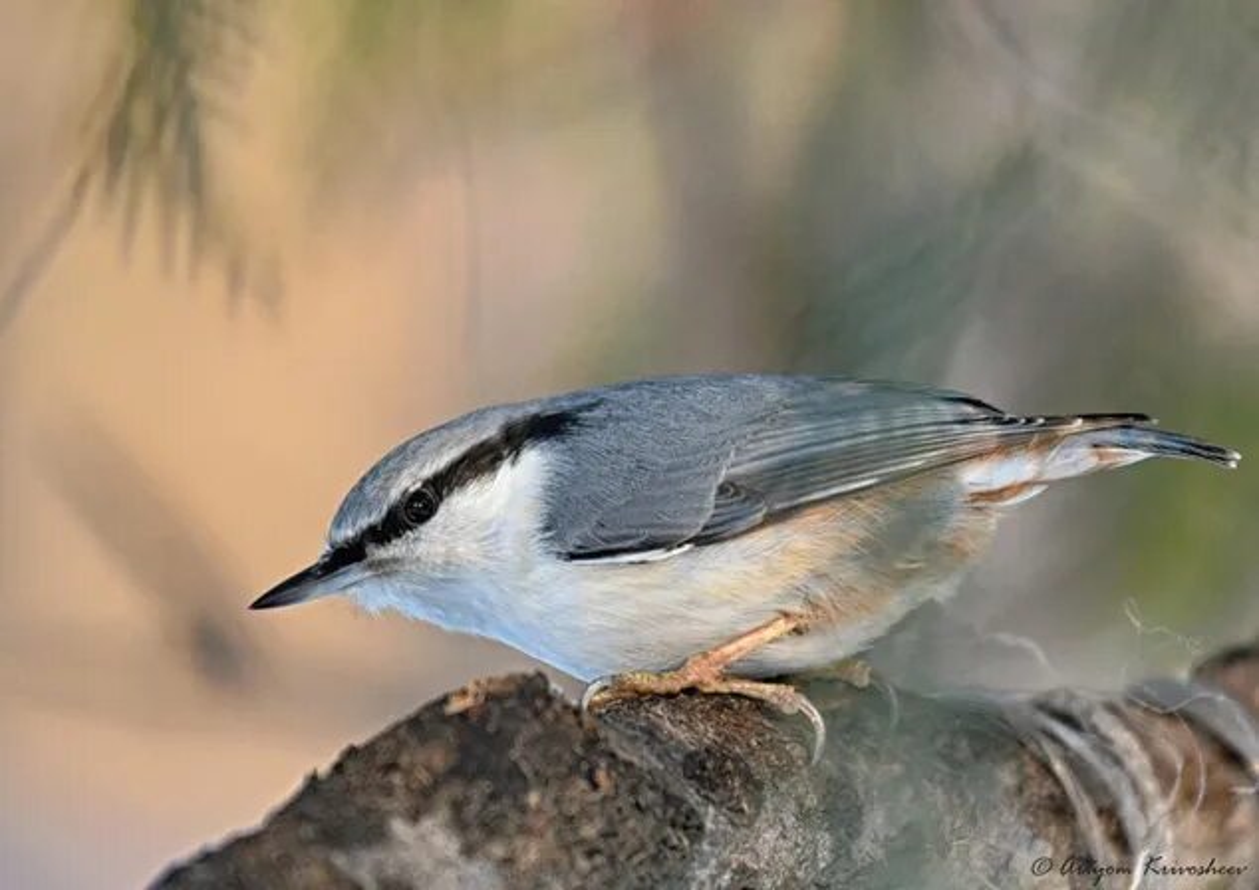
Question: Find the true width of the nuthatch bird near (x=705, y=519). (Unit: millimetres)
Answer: Approx. 41 mm

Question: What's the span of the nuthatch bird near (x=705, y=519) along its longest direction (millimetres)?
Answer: Approx. 134 mm

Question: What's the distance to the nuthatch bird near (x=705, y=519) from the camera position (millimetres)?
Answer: Approx. 357 mm

